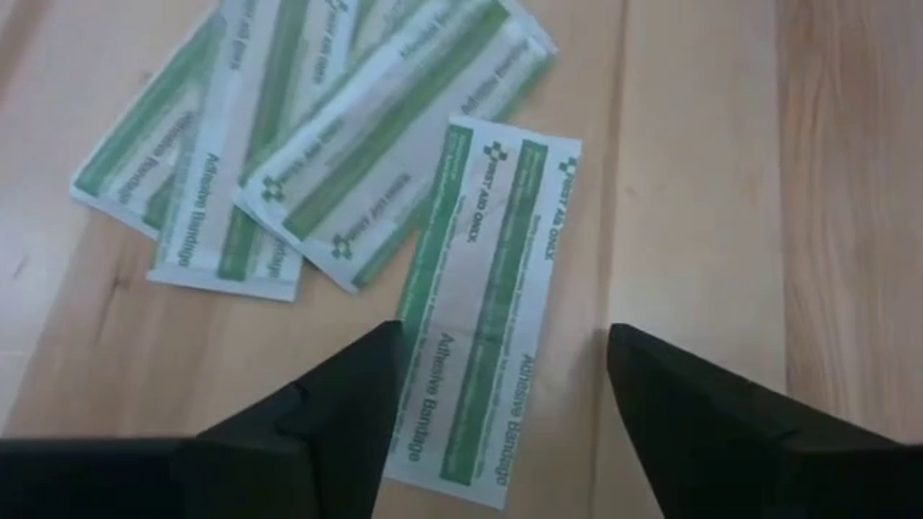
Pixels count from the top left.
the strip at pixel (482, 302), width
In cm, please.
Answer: Somewhere near 3.3 centimeters.
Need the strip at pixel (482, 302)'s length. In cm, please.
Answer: That's around 9.1 centimeters.
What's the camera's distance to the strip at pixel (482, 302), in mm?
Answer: 113 millimeters from the camera.
